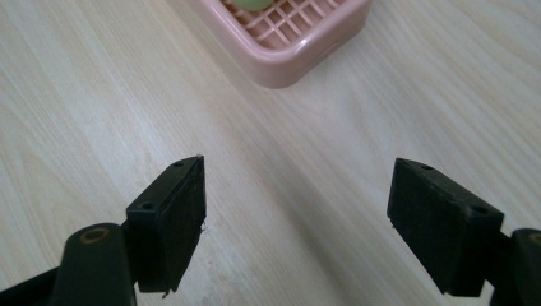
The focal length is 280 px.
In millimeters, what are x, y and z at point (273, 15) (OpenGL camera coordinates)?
(2, 79, -160)

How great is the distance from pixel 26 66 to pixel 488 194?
0.30 metres

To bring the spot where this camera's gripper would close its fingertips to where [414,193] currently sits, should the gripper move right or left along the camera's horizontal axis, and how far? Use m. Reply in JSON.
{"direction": "right", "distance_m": 0.034}

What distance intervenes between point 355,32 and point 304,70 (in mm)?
41

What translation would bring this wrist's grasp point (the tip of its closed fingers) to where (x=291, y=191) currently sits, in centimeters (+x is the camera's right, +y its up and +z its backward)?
(0.4, -1.7, -5.2)

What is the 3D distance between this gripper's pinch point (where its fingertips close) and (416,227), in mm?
49

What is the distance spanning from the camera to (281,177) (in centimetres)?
16.5

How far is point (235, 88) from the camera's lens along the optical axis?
0.564ft

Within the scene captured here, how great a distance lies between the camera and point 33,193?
171 mm

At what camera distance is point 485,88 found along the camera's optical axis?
0.16 m

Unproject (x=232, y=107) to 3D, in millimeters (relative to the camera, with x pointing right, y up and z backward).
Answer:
(-23, 28, -171)

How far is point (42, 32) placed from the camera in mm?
182

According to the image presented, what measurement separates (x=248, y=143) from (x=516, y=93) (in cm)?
16.1

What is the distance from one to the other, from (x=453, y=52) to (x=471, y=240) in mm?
149

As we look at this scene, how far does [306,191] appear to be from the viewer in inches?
6.45

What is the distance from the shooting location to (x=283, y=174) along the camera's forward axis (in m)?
0.17

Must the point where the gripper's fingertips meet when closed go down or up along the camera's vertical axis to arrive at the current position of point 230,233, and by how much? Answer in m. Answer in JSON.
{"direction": "down", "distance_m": 0.041}

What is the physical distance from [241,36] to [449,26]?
130mm

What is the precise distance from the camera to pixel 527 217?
6.11 inches

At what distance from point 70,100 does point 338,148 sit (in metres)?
0.17

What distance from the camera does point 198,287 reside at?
16.1 cm

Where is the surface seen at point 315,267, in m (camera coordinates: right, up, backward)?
(0.026, -0.066, -0.160)
